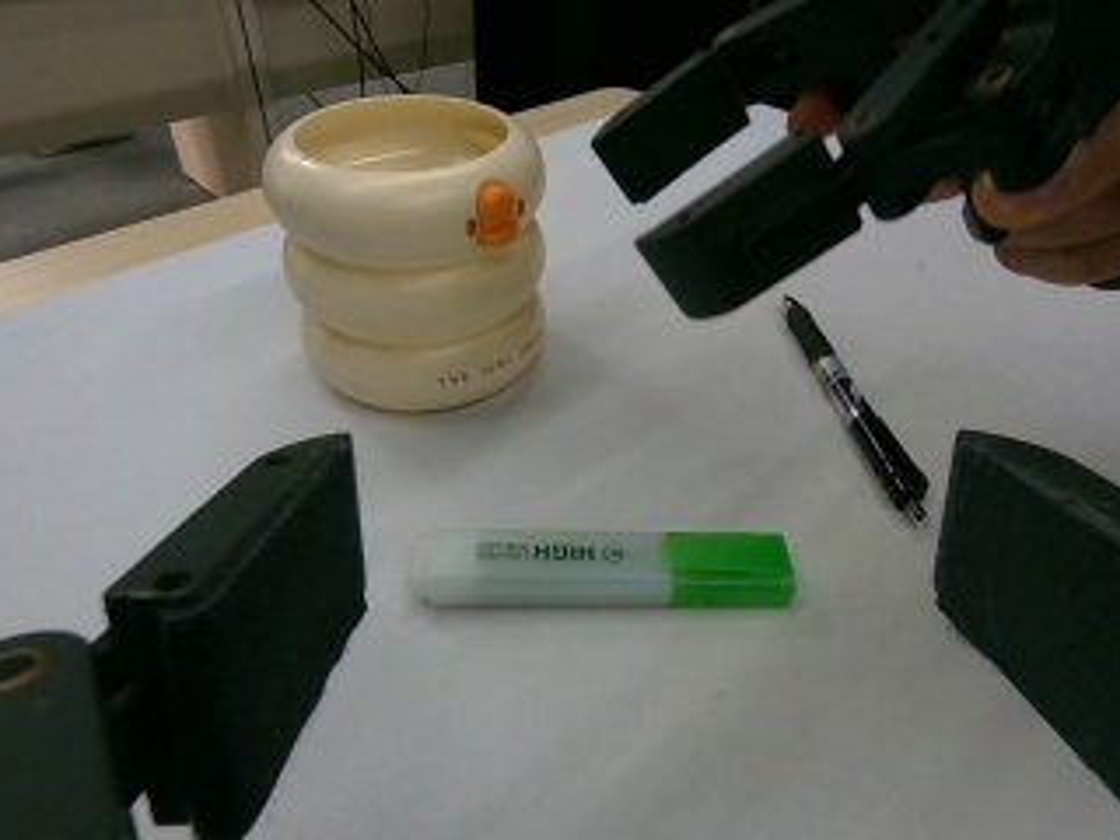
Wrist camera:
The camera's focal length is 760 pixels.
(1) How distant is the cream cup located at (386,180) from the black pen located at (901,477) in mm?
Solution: 208
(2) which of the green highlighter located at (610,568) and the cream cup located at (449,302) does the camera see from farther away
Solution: cream cup
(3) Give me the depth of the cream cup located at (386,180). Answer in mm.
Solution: 248
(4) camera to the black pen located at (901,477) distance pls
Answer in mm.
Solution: 277
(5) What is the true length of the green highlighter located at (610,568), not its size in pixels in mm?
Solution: 118
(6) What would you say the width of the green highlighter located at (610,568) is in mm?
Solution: 23
